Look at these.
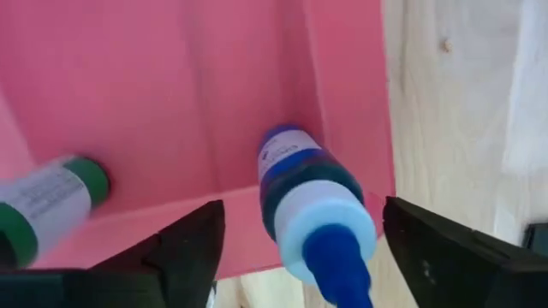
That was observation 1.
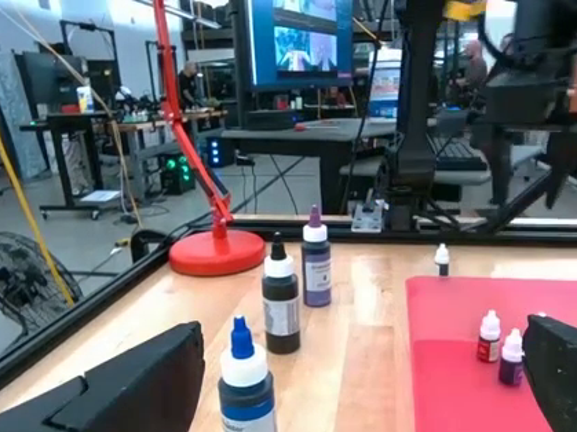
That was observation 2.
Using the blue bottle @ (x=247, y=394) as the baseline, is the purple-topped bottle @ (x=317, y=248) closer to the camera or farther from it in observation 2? farther
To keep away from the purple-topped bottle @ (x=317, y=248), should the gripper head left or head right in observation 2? right
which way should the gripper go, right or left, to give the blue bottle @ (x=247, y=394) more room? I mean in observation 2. right
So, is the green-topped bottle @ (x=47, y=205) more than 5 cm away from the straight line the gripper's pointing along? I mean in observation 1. yes
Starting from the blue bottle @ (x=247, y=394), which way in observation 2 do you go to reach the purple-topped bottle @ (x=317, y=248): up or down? up
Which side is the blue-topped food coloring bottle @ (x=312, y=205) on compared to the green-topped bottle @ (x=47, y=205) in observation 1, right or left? right
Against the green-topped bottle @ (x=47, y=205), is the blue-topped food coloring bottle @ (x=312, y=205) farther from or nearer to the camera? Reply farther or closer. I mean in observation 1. closer
